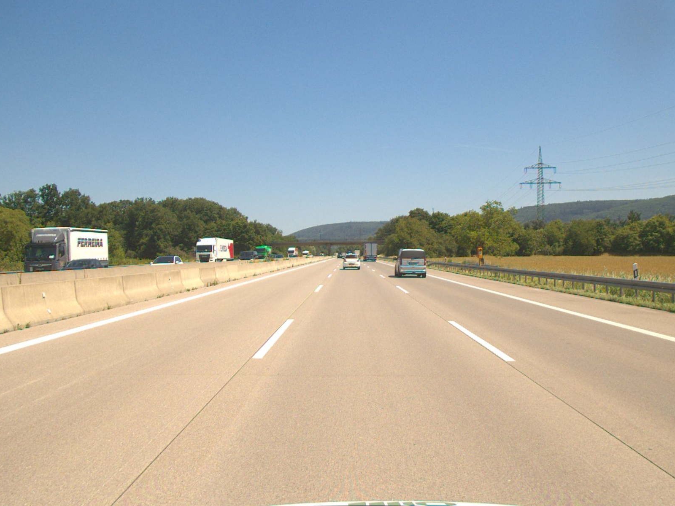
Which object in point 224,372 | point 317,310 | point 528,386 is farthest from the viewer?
point 317,310

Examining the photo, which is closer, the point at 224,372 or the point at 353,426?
the point at 353,426

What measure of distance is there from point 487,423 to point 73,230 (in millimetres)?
46866

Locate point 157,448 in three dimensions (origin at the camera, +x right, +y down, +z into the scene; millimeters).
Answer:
(-1414, 1468, 5438)

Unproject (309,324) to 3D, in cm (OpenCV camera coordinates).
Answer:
(-59, 147, 1476)

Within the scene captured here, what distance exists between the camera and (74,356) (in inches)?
405

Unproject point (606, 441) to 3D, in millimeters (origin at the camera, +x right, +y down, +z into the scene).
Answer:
(2213, 1482, 5530)

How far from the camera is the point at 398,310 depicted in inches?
721

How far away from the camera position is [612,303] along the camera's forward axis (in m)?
21.4

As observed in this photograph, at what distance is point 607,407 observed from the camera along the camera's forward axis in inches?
266

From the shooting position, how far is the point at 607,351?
1072cm

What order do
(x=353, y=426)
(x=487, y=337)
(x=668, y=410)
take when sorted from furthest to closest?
(x=487, y=337) → (x=668, y=410) → (x=353, y=426)

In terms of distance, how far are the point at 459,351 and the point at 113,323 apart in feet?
26.0

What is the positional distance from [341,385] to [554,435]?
2.86 m

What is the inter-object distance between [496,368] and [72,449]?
18.5 ft

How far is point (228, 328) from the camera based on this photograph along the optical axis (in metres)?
13.9

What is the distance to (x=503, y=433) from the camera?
578 centimetres

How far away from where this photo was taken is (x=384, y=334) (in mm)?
12963

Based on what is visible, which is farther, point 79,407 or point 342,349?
point 342,349

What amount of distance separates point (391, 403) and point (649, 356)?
5343mm

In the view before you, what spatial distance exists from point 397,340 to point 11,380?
6.24 m

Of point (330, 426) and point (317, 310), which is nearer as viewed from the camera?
point (330, 426)

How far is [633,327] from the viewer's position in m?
14.4
